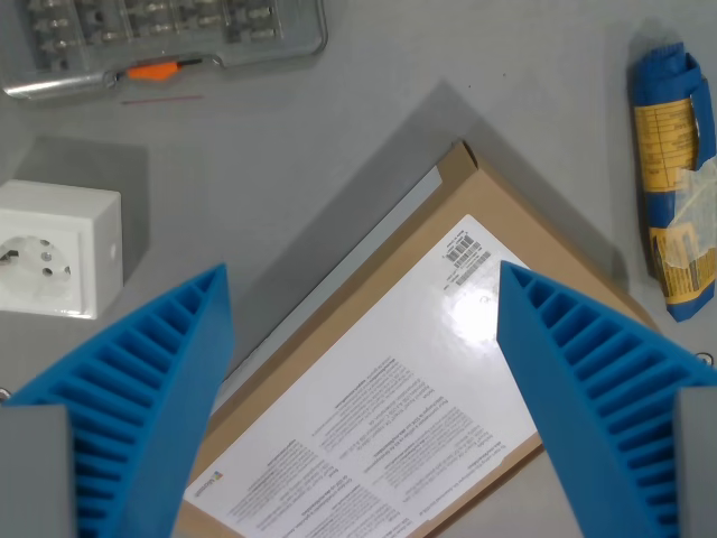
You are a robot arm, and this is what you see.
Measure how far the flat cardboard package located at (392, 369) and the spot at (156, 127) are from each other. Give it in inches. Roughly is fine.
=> 7
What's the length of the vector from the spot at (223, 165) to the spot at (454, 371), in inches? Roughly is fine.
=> 7
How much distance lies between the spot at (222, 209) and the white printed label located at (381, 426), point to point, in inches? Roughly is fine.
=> 6
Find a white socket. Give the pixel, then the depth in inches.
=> (56, 249), 15 inches
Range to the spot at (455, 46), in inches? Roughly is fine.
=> 14
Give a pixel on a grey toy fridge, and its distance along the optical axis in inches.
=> no grey toy fridge visible
